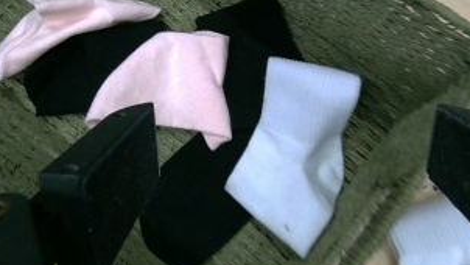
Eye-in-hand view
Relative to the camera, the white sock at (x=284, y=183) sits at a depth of 249 mm.
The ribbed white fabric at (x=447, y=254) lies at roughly 266 mm from the camera.
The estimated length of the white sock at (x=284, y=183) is 124 mm.
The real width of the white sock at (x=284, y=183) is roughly 78 mm.
